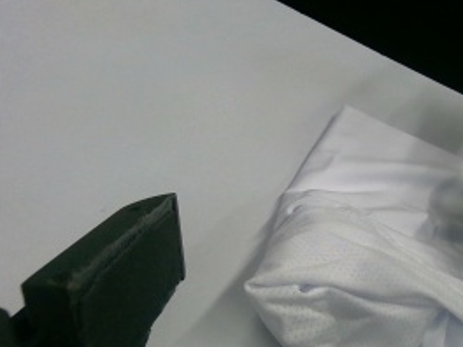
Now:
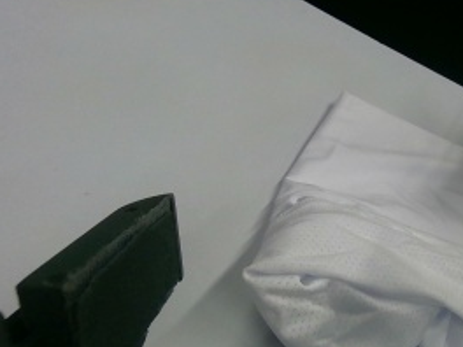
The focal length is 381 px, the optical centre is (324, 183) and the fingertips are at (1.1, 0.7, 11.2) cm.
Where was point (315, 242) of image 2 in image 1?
[312, 252]
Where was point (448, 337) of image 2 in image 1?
[446, 339]
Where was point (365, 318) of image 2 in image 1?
[364, 322]
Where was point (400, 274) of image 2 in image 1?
[397, 280]
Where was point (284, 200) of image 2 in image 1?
[284, 212]
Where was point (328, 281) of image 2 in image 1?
[327, 289]
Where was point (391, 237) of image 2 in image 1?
[389, 244]
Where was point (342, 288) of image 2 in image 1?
[341, 295]
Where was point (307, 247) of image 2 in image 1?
[304, 257]
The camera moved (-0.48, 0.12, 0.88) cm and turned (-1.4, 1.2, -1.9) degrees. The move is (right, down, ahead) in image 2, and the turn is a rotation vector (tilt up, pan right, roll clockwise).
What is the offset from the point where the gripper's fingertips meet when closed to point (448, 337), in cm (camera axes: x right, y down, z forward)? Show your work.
Match in image 1: (446, 339)
Lens distortion: small
Without the rotation = (446, 339) rotated by (1.4, -1.2, 1.9) degrees = (431, 331)
Shift in x = 431 − 448 = -17 px
Pixels from centre = 431 − 324 = 107 px
Depth = (focal length × move right − pixels from centre × move ahead) / shift = (381 × (-0.48) − 107 × 0.88) / (-17) = (-182.88 − 94.16) / (-17) = -277.04 / (-17) = 16.3 cm
Right of the camera = (x − centre x) × depth / focal length = (448 − 324) × 16.3 / 381 = 5.3 cm
Down from the camera = (y − centre y) × depth / focal length = (337 − 183) × 16.3 / 381 = 6.6 cm
Offset = (right, down, depth) − fingertips = (5.3, 6.6, 16.3) − (1.1, 0.7, 11.2) = (4.2, 5.9, 5.1) cm
Between the fingers? no
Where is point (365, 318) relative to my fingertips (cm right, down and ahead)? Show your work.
Match in image 1: (364, 322)
Lens distortion: small
Without the rotation = (364, 322) rotated by (1.4, -1.2, 1.9) degrees = (351, 312)
Shift in x = 351 − 365 = -14 px
Pixels from centre = 351 − 324 = 27 px
Depth = (focal length × move right − pixels from centre × move ahead) / shift = (381 × (-0.48) − 27 × 0.88) / (-14) = (-182.88 − 23.76) / (-14) = -206.64 / (-14) = 14.8 cm
Right of the camera = (x − centre x) × depth / focal length = (365 − 324) × 14.8 / 381 = 1.6 cm
Down from the camera = (y − centre y) × depth / focal length = (318 − 183) × 14.8 / 381 = 5.2 cm
Offset = (right, down, depth) − fingertips = (1.6, 5.2, 14.8) − (1.1, 0.7, 11.2) = (0.5, 4.5, 3.6) cm
Between the fingers? no
